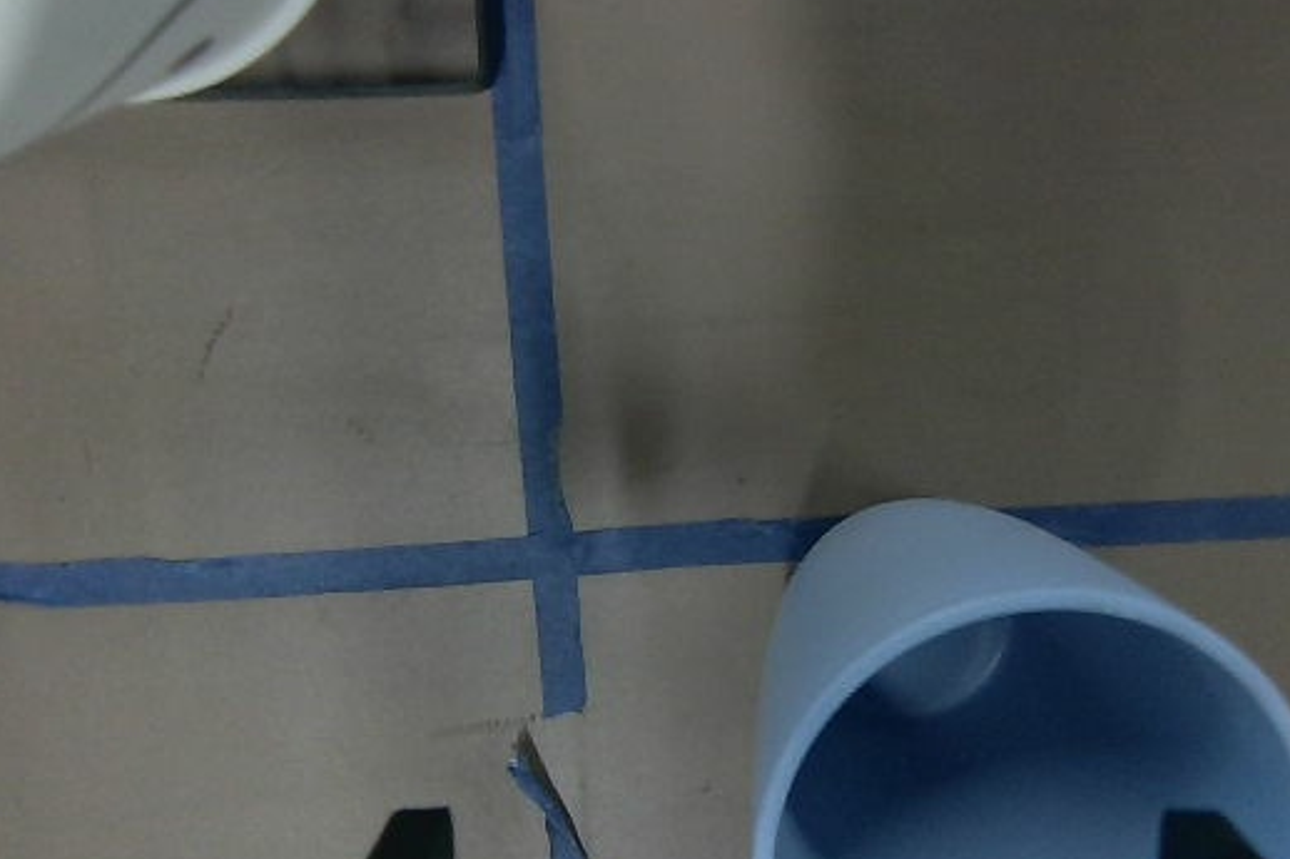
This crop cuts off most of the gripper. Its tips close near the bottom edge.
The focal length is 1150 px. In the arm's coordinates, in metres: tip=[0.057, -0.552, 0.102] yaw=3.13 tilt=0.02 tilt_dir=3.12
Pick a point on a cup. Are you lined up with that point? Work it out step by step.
Cup: at (987, 723)
Spot straight below the gripper: (797, 832)
Gap right in the picture ≈ 0.049 m
Gap up in the picture ≈ -0.019 m (measured parallel to the ground, though from here the point appears above the landing spot)
Picture right, in the arm's axes = (cos(yaw), sin(yaw)) = (cos(3.13), sin(3.13)) = (-1.000, 0.012)
Picture up, in the arm's axes = (-sin(yaw), cos(yaw)) = (-0.012, -1.000)
Move = gap right × picture right + gap up × picture up = 0.049 × (-1.000, 0.012) + (-0.019) × (-0.012, -1.000) = (-0.049, 0.020) m
Target = tip + move = (0.057, -0.552) + (-0.049, 0.020) = (0.008, -0.532) m
Length of the move = √((-0.049)² + 0.020²) = 0.053 m
Lined up (within 0.02 m)? 0.053 ≥ 0.02, so no
